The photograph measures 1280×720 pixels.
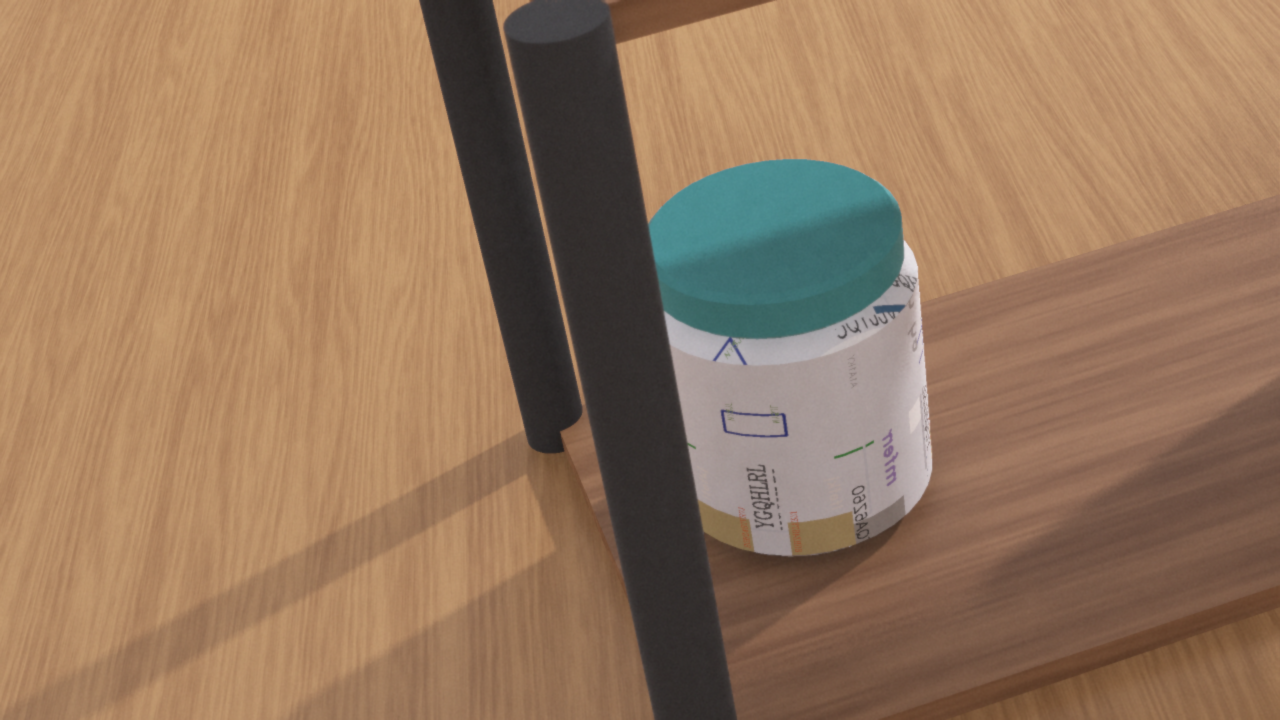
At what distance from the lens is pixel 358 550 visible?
59.3cm

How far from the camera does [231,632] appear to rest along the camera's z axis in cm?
57.1

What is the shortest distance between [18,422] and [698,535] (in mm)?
356

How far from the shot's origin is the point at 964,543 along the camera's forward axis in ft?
1.77

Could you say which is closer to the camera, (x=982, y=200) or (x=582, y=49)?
(x=582, y=49)

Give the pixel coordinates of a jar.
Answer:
[795, 354]

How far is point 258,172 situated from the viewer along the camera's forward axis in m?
0.81

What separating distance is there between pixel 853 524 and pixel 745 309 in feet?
0.27

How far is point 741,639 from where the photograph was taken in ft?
1.71

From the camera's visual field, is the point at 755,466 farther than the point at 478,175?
No

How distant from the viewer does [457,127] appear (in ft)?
1.79

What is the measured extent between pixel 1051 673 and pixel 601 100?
0.23 metres

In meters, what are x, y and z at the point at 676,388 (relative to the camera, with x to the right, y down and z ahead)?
(0.008, 0.006, 0.405)

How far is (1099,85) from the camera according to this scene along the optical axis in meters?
0.76

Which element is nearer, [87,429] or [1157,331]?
[1157,331]

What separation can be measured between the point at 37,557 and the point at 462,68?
231 mm

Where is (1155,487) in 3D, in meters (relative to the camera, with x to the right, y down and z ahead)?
(0.154, 0.038, 0.546)

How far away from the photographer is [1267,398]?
1.871 ft
